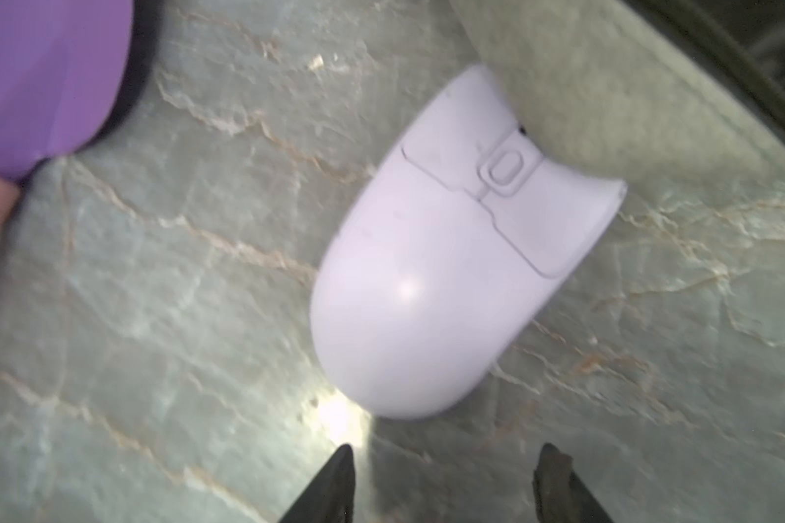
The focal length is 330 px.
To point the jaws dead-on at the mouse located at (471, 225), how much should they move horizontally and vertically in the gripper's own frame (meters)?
right 0.008m, up 0.062m
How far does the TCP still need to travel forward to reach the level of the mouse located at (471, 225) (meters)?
0.020m
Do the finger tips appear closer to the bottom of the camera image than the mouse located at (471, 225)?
yes
